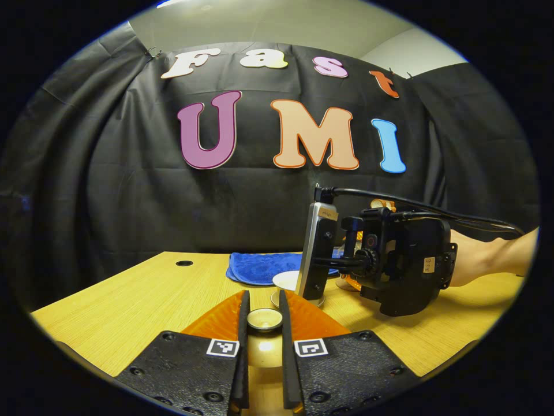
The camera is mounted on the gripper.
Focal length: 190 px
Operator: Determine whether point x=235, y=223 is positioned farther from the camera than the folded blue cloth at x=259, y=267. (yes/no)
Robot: yes
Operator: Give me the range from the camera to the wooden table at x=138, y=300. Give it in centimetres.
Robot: 21.7 cm
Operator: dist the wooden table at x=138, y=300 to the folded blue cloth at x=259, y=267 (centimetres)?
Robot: 27.7 cm
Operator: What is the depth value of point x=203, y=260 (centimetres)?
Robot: 52.7 cm
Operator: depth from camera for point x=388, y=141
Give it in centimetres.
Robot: 68.2 cm
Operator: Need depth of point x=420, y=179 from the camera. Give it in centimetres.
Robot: 69.8 cm
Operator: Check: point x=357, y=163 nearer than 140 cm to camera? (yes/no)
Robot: yes
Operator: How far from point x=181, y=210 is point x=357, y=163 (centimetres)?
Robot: 69.2 cm
